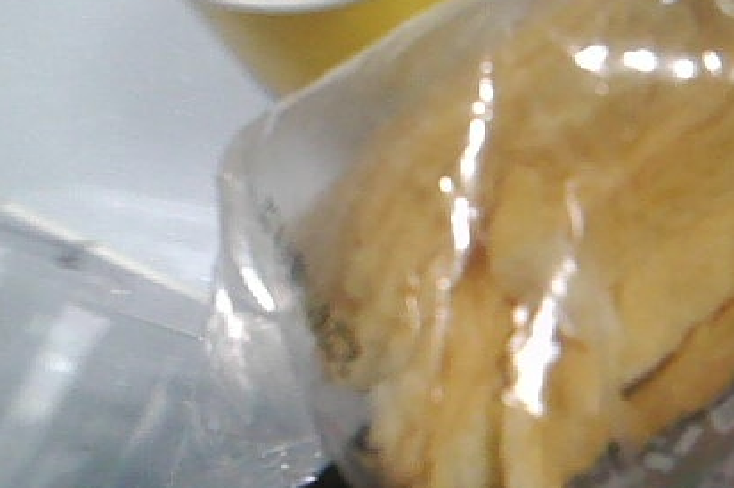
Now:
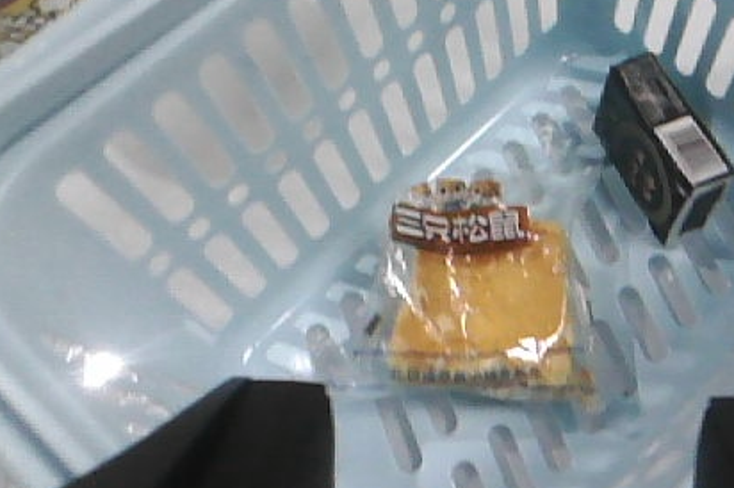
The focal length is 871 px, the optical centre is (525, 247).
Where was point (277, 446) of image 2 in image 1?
on the gripper
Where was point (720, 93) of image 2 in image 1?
out of view
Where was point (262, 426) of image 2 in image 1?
on the gripper
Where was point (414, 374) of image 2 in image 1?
out of view
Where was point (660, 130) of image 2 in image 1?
out of view
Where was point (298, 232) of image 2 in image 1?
hidden
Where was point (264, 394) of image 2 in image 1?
on the gripper
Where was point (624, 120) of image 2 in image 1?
out of view
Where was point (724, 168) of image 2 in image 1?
out of view
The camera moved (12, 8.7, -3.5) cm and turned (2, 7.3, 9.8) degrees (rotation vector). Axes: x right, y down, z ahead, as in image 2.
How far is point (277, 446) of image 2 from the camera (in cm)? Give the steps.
Same point in image 1: it moves with the camera, so can't triangulate
Estimated depth ~ 9.9 cm
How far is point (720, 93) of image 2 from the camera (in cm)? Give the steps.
Same point in image 1: out of view, so can't triangulate
Estimated depth ~ 41.1 cm
